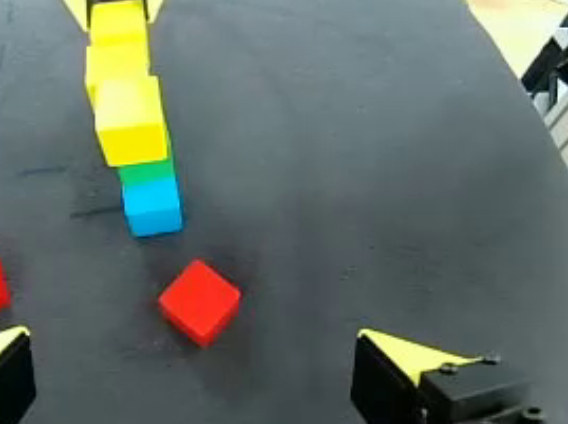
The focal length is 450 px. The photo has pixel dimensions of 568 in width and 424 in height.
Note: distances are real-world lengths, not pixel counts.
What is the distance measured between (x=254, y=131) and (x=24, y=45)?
0.22 metres

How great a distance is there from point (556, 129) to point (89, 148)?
26.74 inches

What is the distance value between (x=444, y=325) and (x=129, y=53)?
239mm

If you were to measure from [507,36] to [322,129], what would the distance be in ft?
5.93

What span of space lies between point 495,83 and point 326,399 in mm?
309

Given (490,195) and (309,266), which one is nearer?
(309,266)

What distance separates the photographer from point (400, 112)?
33.1 centimetres

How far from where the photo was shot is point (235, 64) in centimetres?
33.0

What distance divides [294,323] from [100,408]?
11.6 centimetres

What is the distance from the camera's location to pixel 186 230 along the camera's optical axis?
26.2 cm

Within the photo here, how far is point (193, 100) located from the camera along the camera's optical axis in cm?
30.8

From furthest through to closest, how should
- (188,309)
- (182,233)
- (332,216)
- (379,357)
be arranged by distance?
(332,216)
(182,233)
(188,309)
(379,357)

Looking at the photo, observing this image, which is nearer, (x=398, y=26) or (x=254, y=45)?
(x=254, y=45)

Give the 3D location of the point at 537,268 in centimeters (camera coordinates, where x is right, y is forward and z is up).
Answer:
(18.8, 28.7, -4.4)

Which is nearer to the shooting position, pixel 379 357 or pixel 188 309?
pixel 379 357

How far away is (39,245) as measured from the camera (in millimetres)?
241

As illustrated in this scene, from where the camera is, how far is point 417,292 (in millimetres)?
266

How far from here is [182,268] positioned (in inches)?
9.89

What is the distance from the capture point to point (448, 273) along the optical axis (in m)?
0.28

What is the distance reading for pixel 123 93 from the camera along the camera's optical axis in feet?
0.62

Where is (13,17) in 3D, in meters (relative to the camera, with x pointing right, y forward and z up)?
(-0.245, 0.327, 0.180)

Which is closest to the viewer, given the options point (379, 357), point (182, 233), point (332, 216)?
point (379, 357)

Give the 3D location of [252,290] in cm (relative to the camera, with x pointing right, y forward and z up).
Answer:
(-1.7, 25.2, -4.5)
